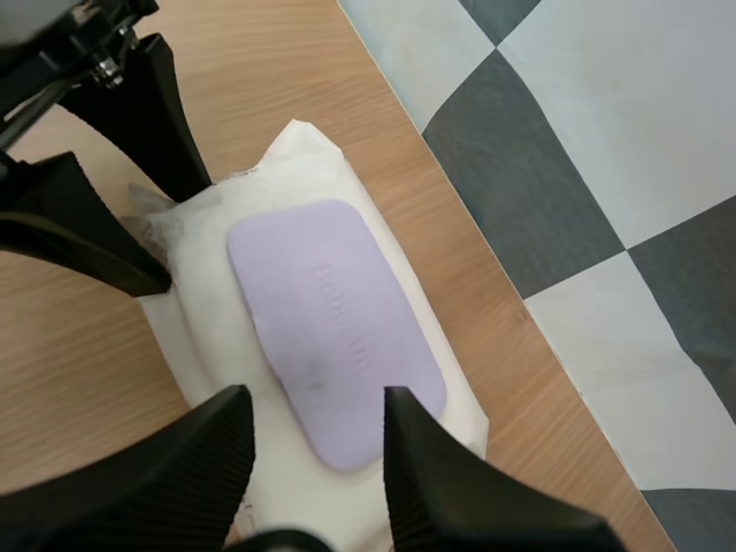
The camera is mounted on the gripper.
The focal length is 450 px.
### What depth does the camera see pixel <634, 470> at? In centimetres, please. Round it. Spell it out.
Thirty-two centimetres

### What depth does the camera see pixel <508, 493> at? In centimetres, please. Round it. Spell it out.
Six centimetres

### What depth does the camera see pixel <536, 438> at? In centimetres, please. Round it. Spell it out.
Thirty centimetres

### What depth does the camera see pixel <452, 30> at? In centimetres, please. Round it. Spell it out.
Thirty-one centimetres

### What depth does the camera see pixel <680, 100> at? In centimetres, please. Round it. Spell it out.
Twenty-two centimetres

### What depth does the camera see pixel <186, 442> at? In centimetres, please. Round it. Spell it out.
Eight centimetres

